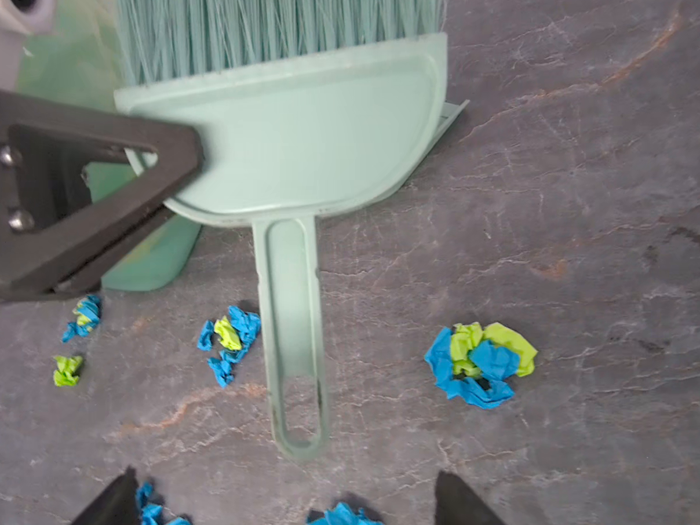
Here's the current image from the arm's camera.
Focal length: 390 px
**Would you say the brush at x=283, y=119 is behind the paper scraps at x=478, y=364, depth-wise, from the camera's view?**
No

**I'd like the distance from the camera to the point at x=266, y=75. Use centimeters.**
Roughly 13.7 centimeters from the viewpoint.

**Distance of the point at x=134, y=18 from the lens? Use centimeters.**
Maybe 13.6 centimeters.

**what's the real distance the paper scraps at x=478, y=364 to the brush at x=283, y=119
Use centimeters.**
roughly 19.9 centimeters

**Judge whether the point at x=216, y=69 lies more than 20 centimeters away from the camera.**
No

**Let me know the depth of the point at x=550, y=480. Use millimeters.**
About 246 millimeters from the camera.

